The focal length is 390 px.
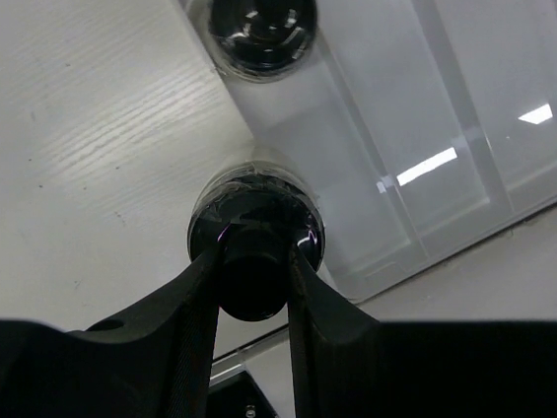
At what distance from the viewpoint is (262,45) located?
0.190m

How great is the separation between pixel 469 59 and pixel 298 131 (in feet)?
0.497

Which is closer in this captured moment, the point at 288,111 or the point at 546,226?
the point at 288,111

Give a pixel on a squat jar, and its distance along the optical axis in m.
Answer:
(259, 14), 0.177 m

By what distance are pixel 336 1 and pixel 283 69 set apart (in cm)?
13.3

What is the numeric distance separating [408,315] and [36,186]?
1.175 feet

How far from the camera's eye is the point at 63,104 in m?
0.300

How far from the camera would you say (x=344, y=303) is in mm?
90

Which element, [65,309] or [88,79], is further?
[65,309]

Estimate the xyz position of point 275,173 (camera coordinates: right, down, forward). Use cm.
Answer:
(-0.1, -1.7, 18.1)

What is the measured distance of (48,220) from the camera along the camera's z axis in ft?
1.070

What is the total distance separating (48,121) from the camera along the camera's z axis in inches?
11.93

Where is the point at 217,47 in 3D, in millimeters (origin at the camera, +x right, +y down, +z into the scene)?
(-31, -83, 197)

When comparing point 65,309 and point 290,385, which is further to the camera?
point 290,385

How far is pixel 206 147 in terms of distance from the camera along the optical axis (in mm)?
320

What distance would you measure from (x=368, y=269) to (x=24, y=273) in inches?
12.26

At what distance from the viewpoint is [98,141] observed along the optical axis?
311 millimetres

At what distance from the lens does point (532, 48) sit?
12.50 inches
